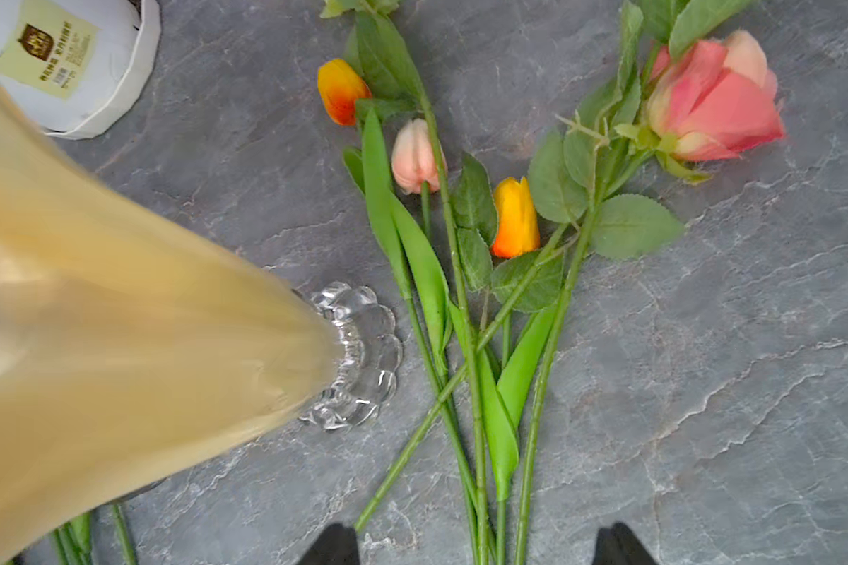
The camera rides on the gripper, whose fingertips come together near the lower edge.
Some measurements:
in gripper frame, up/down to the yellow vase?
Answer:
1.2 inches up
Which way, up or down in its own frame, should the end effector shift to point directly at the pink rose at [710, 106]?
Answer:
Up
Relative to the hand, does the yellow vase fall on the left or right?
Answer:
Left
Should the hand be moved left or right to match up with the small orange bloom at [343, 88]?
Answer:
Left
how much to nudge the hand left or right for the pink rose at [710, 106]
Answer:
4.3 inches to the right
